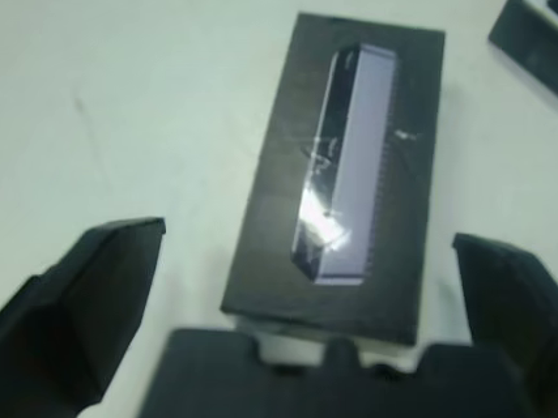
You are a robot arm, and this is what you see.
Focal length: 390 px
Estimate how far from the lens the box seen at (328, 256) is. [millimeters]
108 mm
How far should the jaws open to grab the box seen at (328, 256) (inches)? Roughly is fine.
2 in
